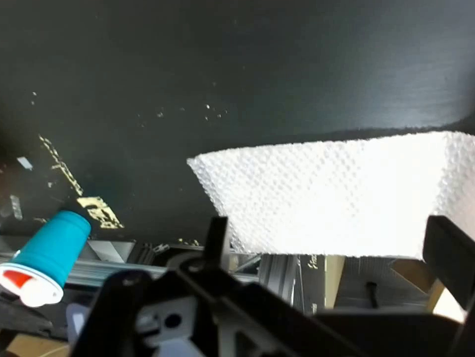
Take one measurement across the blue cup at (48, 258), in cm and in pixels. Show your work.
Actual size ≈ 8.6 cm
Edges: (31, 238), (67, 279)
Size in the image = √((67 - 31)² + (279 - 238)²) = 55 px
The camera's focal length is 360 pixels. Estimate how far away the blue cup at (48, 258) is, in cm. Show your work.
Depth = focal length × actual size / size in the image = 360 × 8.6 / 55 = 56.3 cm
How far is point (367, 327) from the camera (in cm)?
8.8
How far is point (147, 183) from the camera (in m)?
0.526
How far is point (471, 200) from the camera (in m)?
0.375
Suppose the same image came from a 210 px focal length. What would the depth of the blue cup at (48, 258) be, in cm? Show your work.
Depth = focal length × actual size / size in the image = 210 × 8.6 / 55 = 32.8 cm
